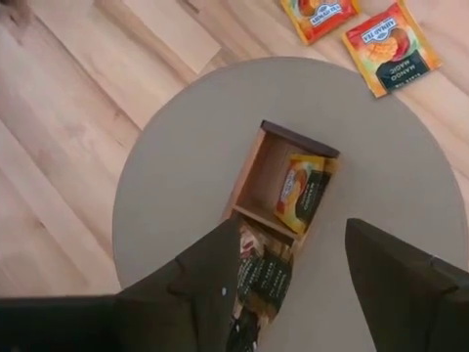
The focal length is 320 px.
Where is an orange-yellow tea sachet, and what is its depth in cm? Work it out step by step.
Pixel: (391, 52)
Endpoints: (371, 18), (409, 81)
Size in pixels = √((409 − 371)² + (81 − 18)²) = 74 px
Actual size ≈ 7.4 cm
Distance = focal length × actual size / size in pixels = 320 × 7.4 / 74 = 32.0 cm
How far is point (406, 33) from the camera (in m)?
0.300
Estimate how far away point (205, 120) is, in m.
0.353
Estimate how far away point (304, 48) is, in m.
0.328
